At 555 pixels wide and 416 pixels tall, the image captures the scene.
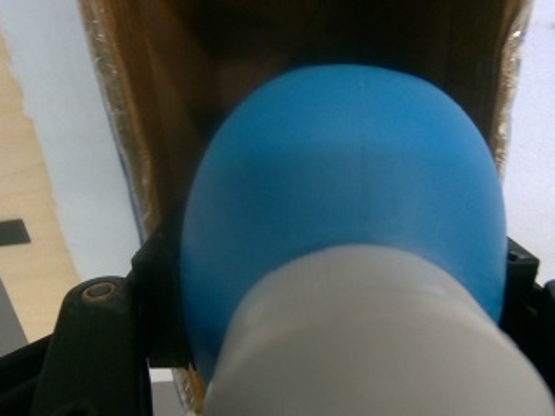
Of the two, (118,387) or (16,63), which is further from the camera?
(16,63)

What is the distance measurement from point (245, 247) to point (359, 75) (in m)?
0.048

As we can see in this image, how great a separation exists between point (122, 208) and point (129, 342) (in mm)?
235

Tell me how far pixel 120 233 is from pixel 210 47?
0.153m

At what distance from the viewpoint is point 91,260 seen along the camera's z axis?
11.90 inches

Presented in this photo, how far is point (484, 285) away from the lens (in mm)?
80

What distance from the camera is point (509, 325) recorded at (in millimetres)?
88

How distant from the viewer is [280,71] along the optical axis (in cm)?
24.2

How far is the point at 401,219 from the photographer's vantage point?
0.247 feet

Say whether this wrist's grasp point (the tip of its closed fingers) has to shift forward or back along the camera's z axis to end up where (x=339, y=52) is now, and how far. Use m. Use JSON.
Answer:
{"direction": "forward", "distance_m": 0.123}

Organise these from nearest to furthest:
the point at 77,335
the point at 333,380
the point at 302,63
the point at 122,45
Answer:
the point at 333,380 < the point at 77,335 < the point at 122,45 < the point at 302,63

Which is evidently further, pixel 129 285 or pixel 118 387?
pixel 129 285

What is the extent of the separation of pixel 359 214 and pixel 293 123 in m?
0.024

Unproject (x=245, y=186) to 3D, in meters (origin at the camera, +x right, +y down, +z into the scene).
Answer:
(-0.007, -0.005, 0.081)

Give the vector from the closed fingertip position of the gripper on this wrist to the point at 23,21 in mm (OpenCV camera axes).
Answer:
(-174, -128, 128)

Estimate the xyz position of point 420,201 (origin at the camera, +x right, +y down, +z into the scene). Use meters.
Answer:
(0.029, -0.001, 0.076)

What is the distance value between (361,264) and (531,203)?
0.271 metres

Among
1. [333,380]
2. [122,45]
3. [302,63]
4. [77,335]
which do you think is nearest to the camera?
[333,380]

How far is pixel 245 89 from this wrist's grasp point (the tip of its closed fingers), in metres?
0.161

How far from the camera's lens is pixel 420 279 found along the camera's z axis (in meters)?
0.063

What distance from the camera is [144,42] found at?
111 mm

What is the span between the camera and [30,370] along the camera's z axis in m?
0.077

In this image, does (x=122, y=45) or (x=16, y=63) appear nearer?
(x=122, y=45)

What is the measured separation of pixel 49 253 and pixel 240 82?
8.46 inches

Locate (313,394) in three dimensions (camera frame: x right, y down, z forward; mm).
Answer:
(5, 24, 48)

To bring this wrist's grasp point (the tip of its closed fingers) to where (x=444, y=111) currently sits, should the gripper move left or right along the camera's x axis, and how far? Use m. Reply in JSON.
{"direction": "right", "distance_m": 0.028}

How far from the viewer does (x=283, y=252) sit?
0.076 meters
